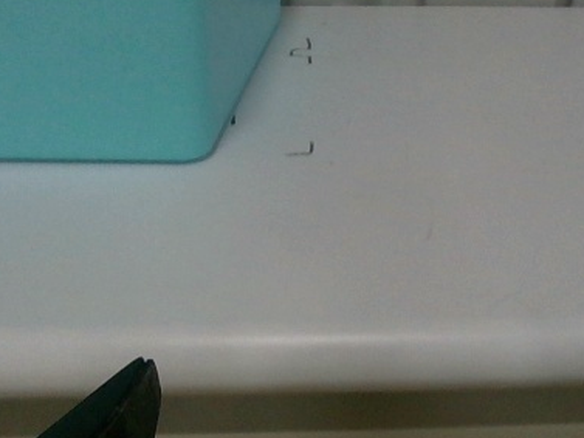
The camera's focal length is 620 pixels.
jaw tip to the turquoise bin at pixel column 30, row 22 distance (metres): 0.256
